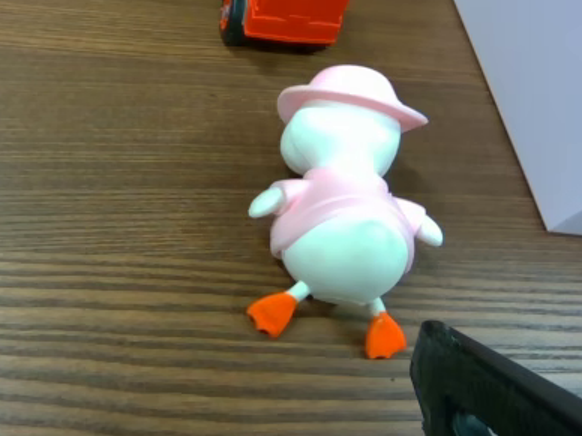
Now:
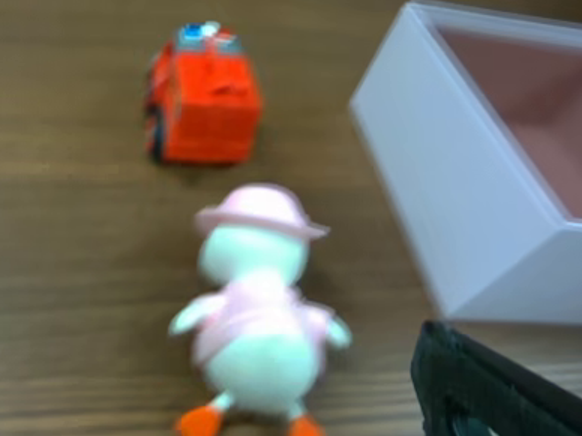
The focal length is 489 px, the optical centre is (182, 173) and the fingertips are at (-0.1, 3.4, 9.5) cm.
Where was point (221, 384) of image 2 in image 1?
[299, 272]
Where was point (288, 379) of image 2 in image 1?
[377, 271]
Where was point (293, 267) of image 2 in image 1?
[387, 155]
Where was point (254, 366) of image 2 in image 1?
[339, 254]
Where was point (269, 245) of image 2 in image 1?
[363, 128]
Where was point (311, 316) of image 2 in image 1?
[404, 208]
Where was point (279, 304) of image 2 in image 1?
[371, 192]
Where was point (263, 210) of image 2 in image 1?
[358, 90]
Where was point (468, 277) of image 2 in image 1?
[572, 193]
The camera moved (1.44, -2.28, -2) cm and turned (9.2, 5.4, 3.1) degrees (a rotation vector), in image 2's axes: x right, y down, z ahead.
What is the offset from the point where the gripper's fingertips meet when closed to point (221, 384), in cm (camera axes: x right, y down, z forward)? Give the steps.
Same point in image 1: (299, 272)
Lens distortion: small
With the camera's turn undone = (299, 272) rotated by (-9.2, -5.4, -3.1) degrees = (263, 349)
Disparity in x = 263 − 221 = 42 px
Pixels from centre = 263 − 182 = 81 px
Depth = (focal length × move right − pixels from centre × move ahead) ÷ disparity = (489 × 1.44 − 81 × (-2)) ÷ 42 = (704.16 − (-162)) ÷ 42 = 866.16 ÷ 42 = 20.6 cm
Right of the camera = (x − centre x) × depth ÷ focal length = (221 − 182) × 20.6 ÷ 489 = 1.6 cm
Down from the camera = (y − centre y) × depth ÷ focal length = (384 − 173) × 20.6 ÷ 489 = 8.9 cm
From the fingertips = (right, down, depth) − fingertips = (1.6, 8.9, 20.6) − (-0.1, 3.4, 9.5) = (1.7, 5.5, 11.1) cm
Between the fingers? no
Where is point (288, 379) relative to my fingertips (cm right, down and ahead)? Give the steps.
Same point in image 1: (377, 271)
Lens distortion: small
With the camera's turn undone = (377, 271) rotated by (-9.2, -5.4, -3.1) degrees = (340, 341)
Disparity in x = 340 − 288 = 52 px
Pixels from centre = 340 − 182 = 158 px
Depth = (focal length × move right − pixels from centre × move ahead) ÷ disparity = (489 × 1.44 − 158 × (-2)) ÷ 52 = (704.16 − (-316)) ÷ 52 = 1020.16 ÷ 52 = 19.6 cm
Right of the camera ≈ 4.3 cm
Down from the camera ≈ 8.4 cm
From the fingertips = (right, down, depth) − fingertips = (4.3, 8.4, 19.6) − (-0.1, 3.4, 9.5) = (4.4, 5.0, 10.1) cm
Between the fingers? no
